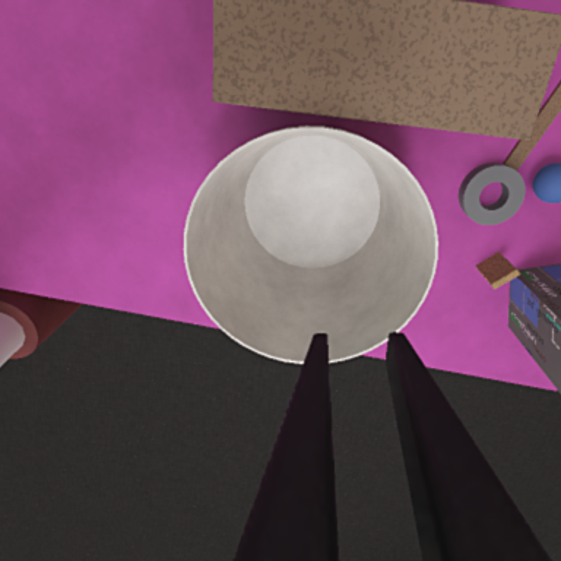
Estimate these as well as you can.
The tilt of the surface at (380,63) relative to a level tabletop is 0 degrees.
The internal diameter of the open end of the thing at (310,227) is 19.8 centimetres.
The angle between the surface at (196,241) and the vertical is 4 degrees.
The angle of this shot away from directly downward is 26 degrees.
